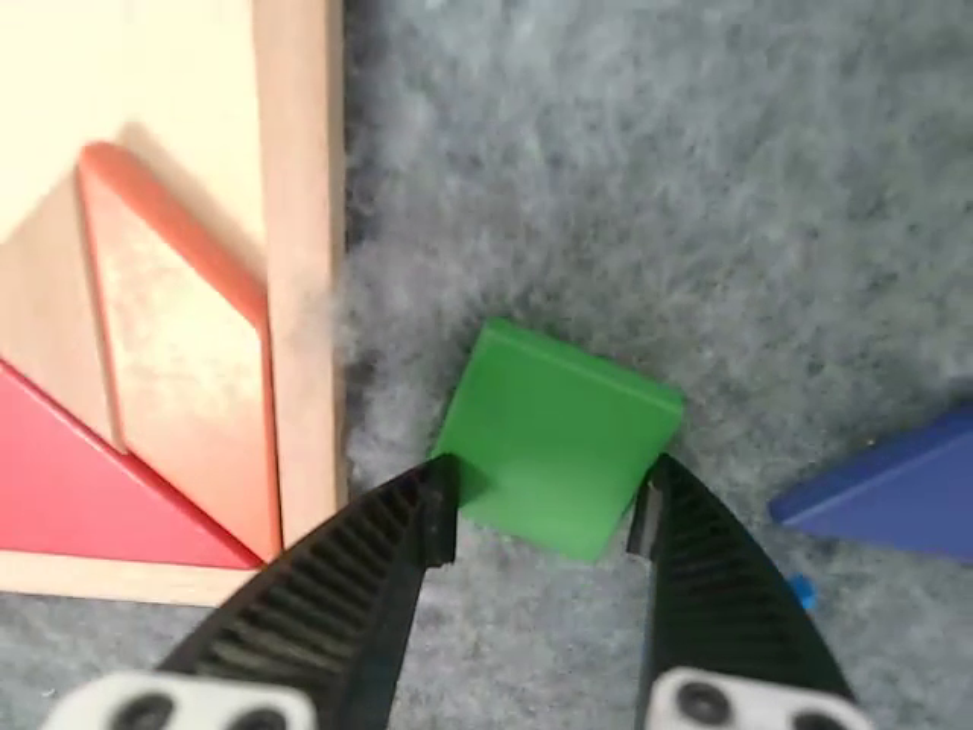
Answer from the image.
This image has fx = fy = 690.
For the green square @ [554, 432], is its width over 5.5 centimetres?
no
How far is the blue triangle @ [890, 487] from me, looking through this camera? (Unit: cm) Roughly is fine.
12 centimetres
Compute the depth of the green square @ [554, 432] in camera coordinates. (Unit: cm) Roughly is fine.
12 centimetres
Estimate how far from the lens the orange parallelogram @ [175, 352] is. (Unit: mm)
111 millimetres
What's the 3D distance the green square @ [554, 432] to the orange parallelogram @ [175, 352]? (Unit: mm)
63 millimetres
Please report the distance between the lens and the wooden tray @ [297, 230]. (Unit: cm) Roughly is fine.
10 centimetres
